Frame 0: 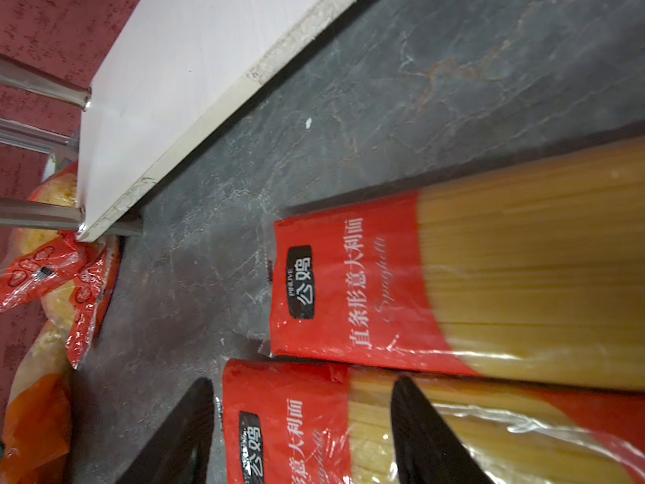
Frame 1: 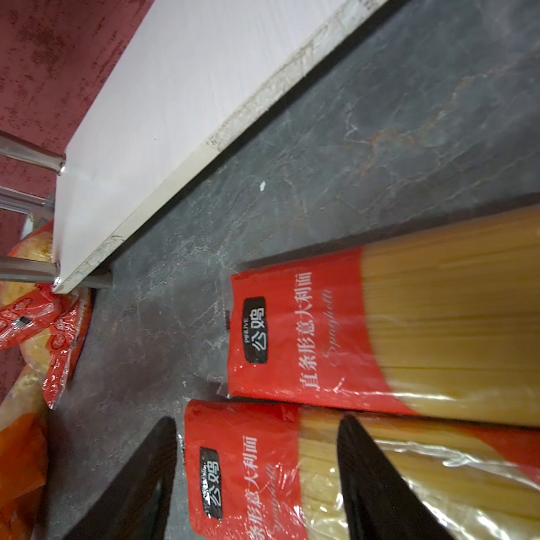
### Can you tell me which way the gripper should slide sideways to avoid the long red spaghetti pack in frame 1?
Left.

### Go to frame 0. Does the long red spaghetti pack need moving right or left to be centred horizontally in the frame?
Left.

